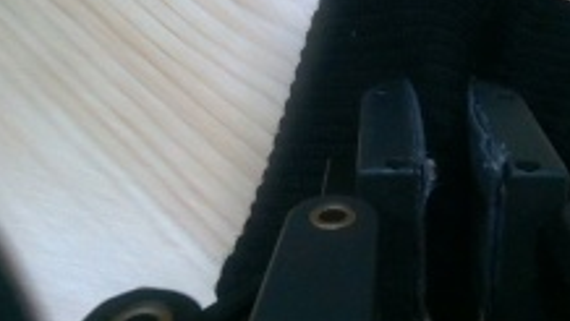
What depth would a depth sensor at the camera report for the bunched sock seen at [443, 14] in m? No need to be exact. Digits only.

0.10

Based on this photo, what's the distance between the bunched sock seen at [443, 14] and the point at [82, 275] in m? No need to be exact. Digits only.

0.11

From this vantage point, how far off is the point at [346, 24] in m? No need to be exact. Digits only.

0.10

